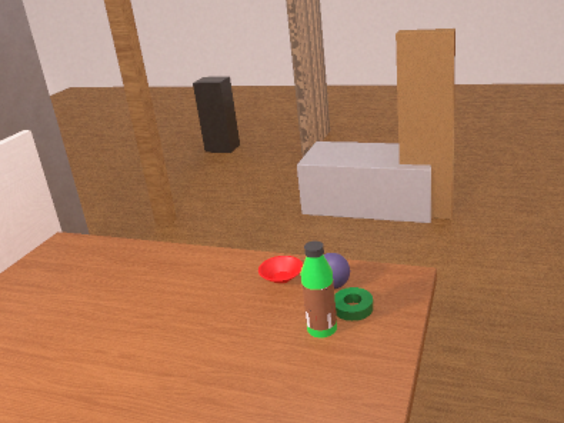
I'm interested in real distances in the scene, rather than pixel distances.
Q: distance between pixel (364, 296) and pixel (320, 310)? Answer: around 0.113 m
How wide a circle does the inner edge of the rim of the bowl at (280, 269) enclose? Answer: around 0.078 m
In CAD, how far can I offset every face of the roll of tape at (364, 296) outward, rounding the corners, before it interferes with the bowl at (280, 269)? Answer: around 0.089 m
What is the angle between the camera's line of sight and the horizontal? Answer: around 27 deg
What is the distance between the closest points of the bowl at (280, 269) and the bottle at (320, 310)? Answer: around 0.101 m
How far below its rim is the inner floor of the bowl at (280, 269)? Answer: around 0.021 m
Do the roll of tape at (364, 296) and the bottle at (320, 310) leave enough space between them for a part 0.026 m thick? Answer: no
